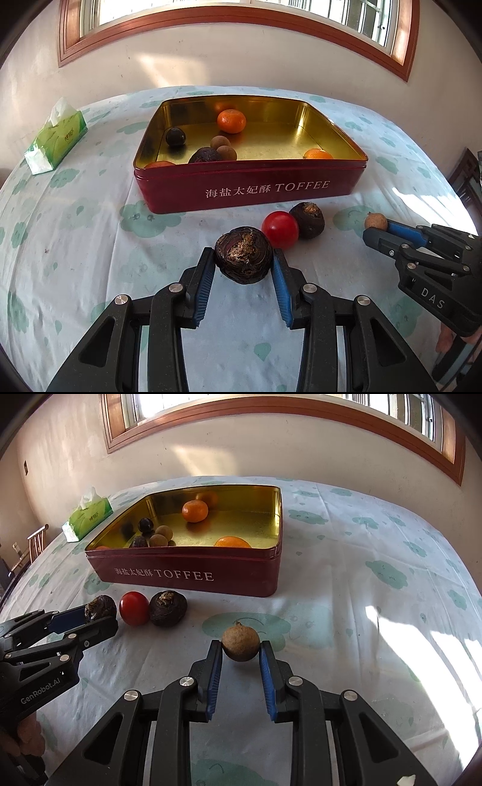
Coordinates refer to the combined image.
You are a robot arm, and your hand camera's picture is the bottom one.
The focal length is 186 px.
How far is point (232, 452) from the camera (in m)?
0.494
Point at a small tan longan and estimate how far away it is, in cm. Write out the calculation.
Location: (241, 641)
Edges: (232, 660), (248, 626)
Apparent size = sqrt((248 - 232)^2 + (660 - 626)^2) = 38 px
Physical size ≈ 2.4 cm
Depth = focal length * physical size / apparent size = 186 * 2.4 / 38 = 11.7 cm
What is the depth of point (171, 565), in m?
0.156
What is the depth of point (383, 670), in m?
0.110
